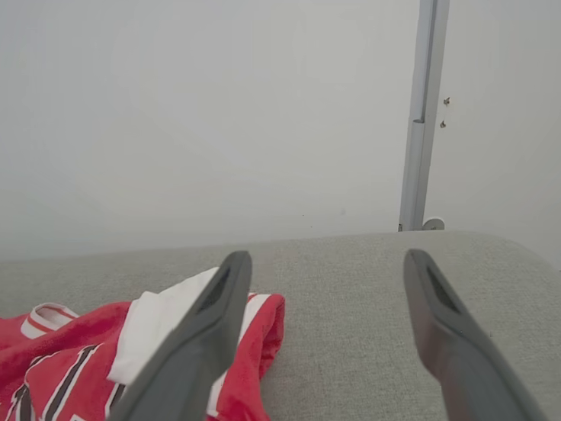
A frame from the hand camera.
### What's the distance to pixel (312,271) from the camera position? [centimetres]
Depth: 39.7 centimetres.

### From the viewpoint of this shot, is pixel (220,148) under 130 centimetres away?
yes

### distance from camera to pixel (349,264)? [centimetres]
40.8 centimetres or so.

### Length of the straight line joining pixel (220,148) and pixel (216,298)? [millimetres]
They're about 497 millimetres apart.

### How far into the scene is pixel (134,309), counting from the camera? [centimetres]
Close to 25.8 centimetres.

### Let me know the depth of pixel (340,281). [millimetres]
379 millimetres from the camera.

